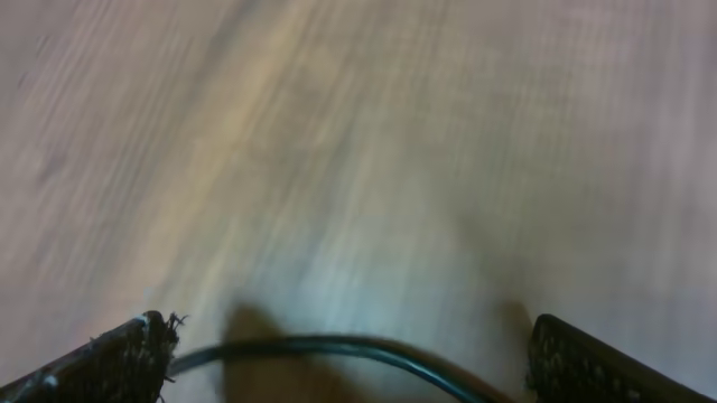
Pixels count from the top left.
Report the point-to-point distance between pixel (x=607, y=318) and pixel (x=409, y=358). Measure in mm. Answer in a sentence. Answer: Between pixel (x=607, y=318) and pixel (x=409, y=358), the distance is 53 millimetres.
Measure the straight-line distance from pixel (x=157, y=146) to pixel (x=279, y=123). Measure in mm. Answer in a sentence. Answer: A straight line from pixel (x=157, y=146) to pixel (x=279, y=123) would be 52 millimetres long.
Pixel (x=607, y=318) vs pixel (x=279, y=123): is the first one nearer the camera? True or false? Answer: True
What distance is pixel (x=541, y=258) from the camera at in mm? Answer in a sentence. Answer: Relative to the camera, pixel (x=541, y=258) sits at a depth of 101 millimetres.
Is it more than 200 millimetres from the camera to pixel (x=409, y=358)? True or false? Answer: False
